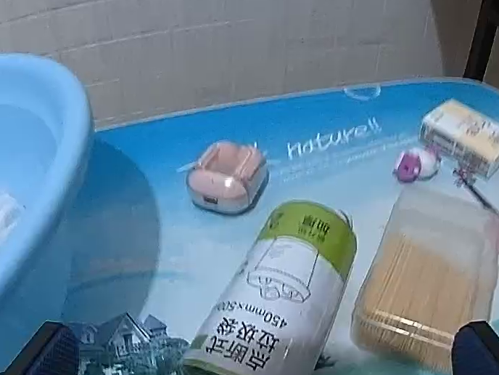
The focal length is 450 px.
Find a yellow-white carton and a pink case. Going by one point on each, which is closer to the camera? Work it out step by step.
Yellow-white carton: at (467, 136), depth ≈ 29.2 cm
Pink case: at (227, 179), depth ≈ 25.3 cm
Comparison: 25.3 < 29.2
Answer: pink case
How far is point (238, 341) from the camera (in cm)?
15.4
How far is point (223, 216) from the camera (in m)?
0.267
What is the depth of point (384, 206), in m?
0.271
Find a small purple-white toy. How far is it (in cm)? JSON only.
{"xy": [414, 163], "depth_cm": 27.7}
